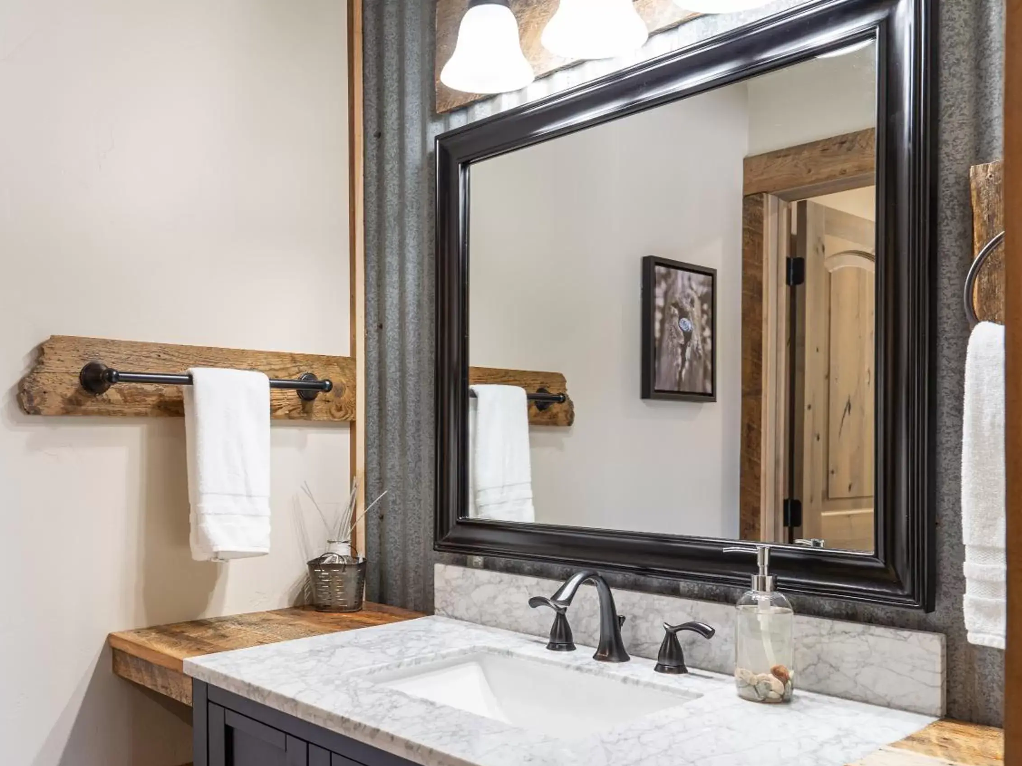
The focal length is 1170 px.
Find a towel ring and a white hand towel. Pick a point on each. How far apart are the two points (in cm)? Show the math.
Towel ring: pixel (974, 275), depth ≈ 130.4 cm
White hand towel: pixel (985, 486), depth ≈ 124.6 cm
Offset in the image plane ≈ 23.6 cm
Depth offset = 130.4 - 124.6 = 5.8 cm
Straight-line distance = sqrt(offset in the image plane^2 + depth offset^2) = sqrt(23.6^2 + 5.8^2) = 24.3 cm
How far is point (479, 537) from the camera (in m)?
1.946
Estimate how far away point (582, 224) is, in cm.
179.6
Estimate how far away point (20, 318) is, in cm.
179.0
